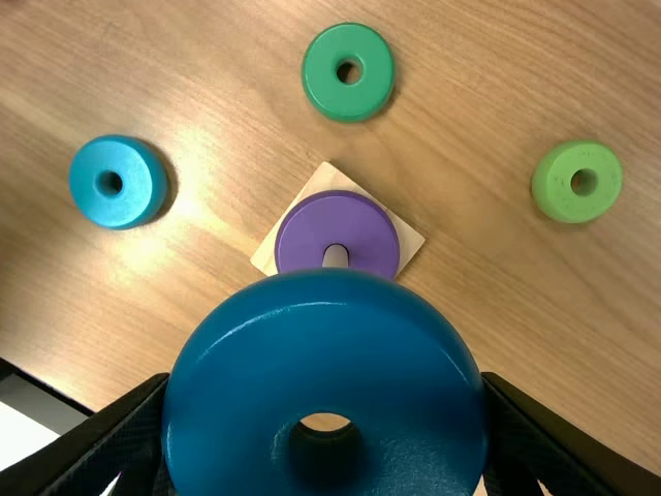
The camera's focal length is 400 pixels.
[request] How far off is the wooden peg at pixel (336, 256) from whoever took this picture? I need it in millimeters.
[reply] Looks like 226 millimeters.
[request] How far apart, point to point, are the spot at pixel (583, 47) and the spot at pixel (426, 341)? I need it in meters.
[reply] They're about 0.273 meters apart.
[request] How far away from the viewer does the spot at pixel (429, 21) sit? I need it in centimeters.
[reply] Roughly 25.3 centimeters.
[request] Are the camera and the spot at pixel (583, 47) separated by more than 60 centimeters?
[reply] no
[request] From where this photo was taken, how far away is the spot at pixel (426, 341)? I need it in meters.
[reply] About 0.076 meters from the camera.
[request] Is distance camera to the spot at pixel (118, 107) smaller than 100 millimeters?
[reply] no
